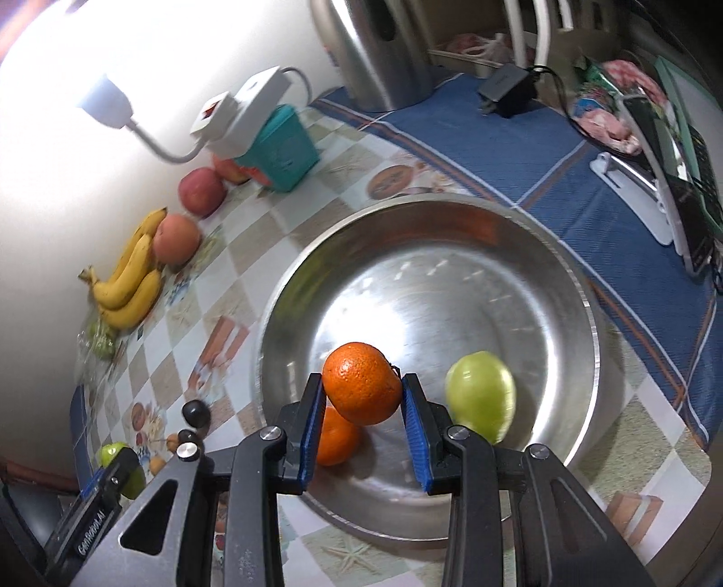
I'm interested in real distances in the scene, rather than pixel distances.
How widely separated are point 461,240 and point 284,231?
0.575 ft

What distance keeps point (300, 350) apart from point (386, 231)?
0.112m

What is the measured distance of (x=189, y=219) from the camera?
1.028 ft

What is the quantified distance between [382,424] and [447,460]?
0.111m

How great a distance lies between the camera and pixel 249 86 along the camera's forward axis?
203mm

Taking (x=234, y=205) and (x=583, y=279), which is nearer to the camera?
(x=583, y=279)

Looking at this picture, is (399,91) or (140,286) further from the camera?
(140,286)

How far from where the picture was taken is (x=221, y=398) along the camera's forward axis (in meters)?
0.232

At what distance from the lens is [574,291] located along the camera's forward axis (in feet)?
0.428

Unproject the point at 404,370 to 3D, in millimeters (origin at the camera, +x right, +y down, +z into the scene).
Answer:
(30, 41, 184)

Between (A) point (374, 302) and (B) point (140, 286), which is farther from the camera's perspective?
(B) point (140, 286)

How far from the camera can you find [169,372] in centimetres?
27.2

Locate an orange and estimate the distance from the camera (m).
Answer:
(361, 382), 0.101 m

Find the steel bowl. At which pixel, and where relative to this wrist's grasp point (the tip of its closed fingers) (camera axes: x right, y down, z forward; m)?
[565, 290], offset (0.126, -0.049, 0.008)

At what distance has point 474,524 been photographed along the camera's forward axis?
4.4 centimetres

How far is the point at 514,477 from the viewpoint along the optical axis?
62mm

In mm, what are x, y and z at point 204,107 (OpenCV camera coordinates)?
(-151, -198, 183)

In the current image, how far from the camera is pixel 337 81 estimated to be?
37.2 cm

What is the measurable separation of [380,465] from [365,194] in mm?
231
